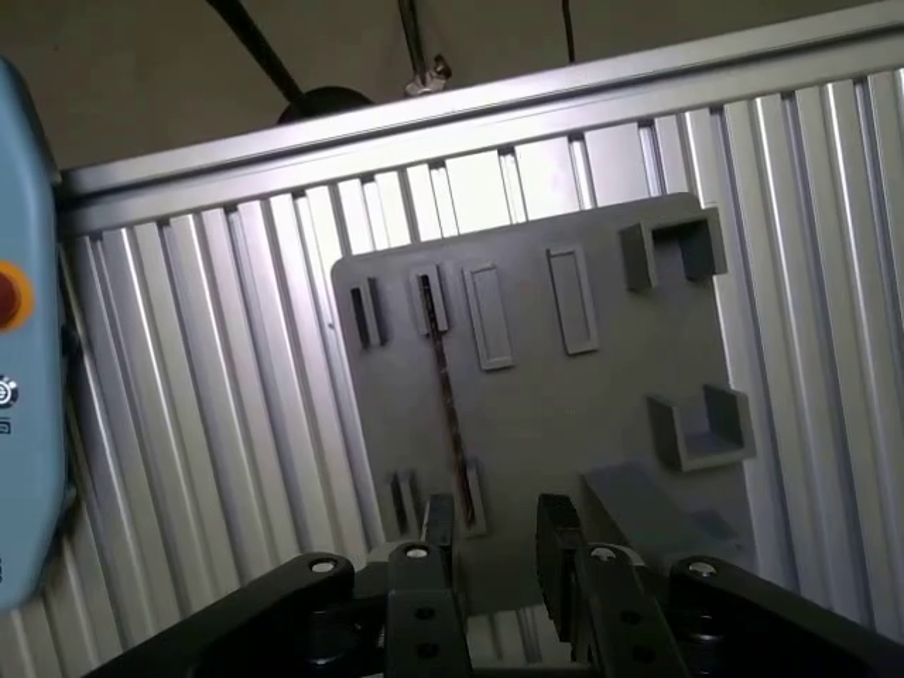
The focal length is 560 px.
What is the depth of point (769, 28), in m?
0.30
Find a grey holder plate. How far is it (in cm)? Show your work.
Position in the image: (579, 318)
Endpoints: (367, 443), (726, 376)
Apparent size = sqrt((726 - 367)**2 + (443 - 376)**2) = 365 px
Real size ~ 20.5 cm
Distance from the camera = focal length * real size / apparent size = 560 * 20.5 / 365 = 31.5 cm
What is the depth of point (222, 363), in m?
0.32
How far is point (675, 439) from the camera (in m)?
0.28
